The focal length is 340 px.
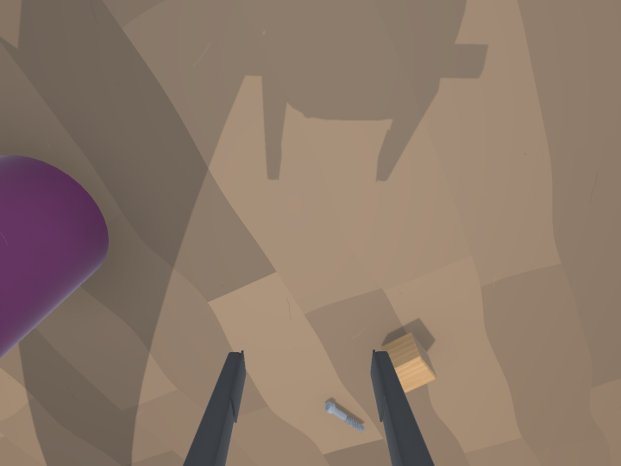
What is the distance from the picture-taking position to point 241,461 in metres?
0.288

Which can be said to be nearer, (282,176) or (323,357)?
(282,176)

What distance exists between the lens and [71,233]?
0.166 m

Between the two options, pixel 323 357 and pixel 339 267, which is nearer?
pixel 339 267

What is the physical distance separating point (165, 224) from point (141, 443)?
0.206 metres

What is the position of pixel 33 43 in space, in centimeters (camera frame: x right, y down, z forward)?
(-12.6, -8.6, 15.3)

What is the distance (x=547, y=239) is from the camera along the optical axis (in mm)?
194

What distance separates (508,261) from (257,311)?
0.514 ft

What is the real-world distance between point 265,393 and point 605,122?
263 millimetres

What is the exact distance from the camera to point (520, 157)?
0.571 feet

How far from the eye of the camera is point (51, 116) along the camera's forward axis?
167mm

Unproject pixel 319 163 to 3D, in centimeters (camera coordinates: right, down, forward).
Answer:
(0.5, -3.6, 17.6)

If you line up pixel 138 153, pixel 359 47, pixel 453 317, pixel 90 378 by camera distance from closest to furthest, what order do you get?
1. pixel 359 47
2. pixel 138 153
3. pixel 453 317
4. pixel 90 378

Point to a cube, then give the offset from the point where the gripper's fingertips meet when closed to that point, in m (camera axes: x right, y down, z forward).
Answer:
[410,362], offset (0.062, 0.031, 0.081)

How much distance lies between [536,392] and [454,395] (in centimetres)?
6.0

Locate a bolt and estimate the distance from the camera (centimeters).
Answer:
(342,416), 25.3 centimeters

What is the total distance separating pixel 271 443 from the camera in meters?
0.277

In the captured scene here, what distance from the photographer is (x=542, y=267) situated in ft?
0.665

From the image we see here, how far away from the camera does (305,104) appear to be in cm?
16.4
